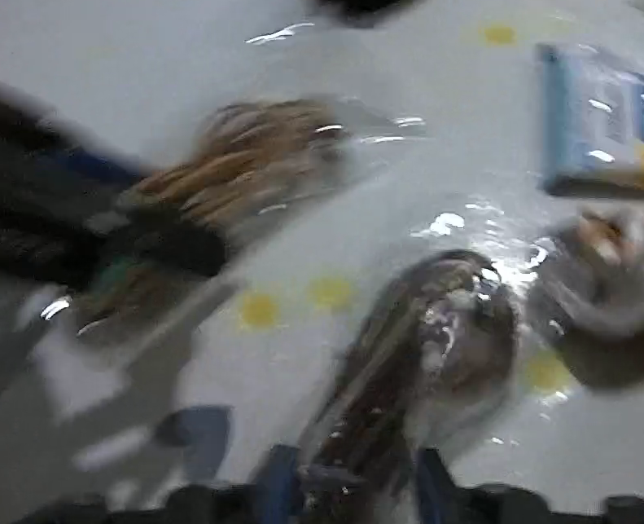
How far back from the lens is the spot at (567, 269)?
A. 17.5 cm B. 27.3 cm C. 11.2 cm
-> A
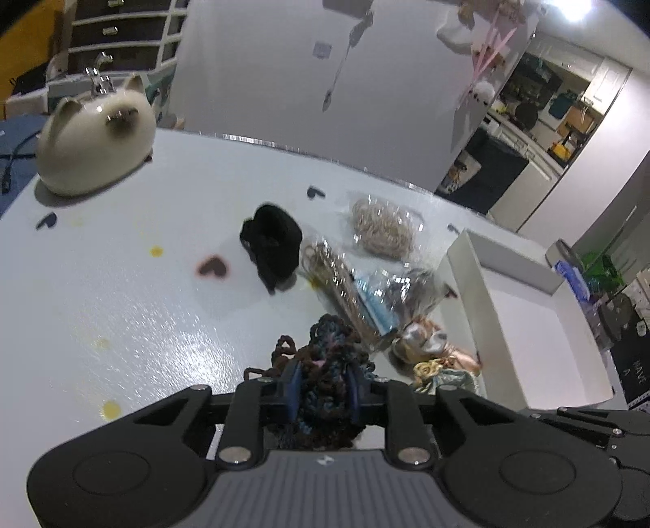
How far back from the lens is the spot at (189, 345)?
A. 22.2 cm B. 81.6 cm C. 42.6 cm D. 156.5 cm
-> A
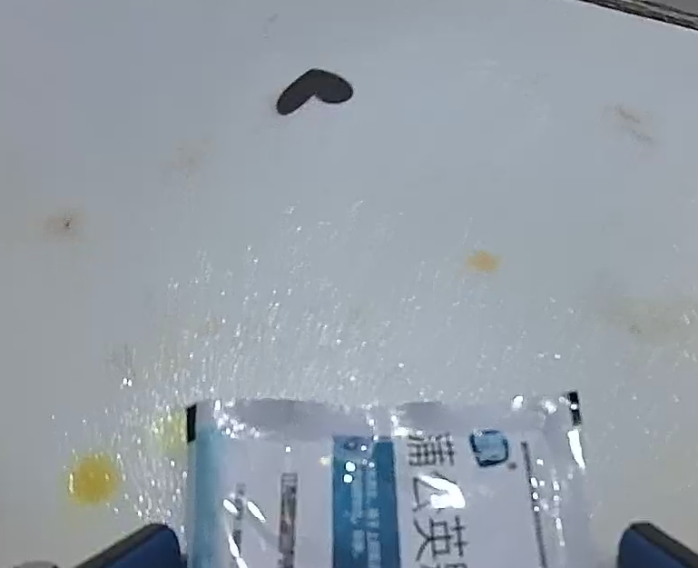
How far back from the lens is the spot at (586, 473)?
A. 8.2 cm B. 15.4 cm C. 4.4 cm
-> B
